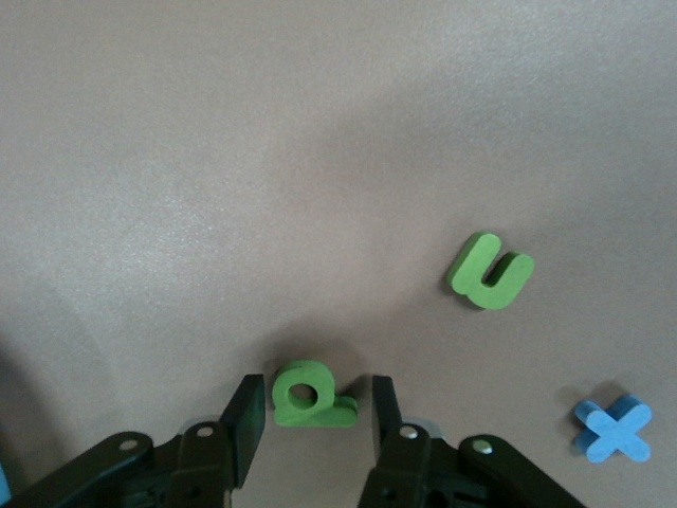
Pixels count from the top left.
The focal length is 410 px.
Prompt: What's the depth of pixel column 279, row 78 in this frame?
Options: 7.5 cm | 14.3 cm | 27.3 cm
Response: 14.3 cm

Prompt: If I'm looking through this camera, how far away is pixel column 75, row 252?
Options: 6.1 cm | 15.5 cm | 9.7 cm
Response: 15.5 cm

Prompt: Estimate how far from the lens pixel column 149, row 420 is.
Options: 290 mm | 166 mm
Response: 166 mm

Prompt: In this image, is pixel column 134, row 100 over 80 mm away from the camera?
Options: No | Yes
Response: Yes

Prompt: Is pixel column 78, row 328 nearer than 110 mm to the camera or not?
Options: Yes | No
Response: No

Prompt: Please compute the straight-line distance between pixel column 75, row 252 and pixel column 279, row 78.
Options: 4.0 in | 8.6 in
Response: 4.0 in

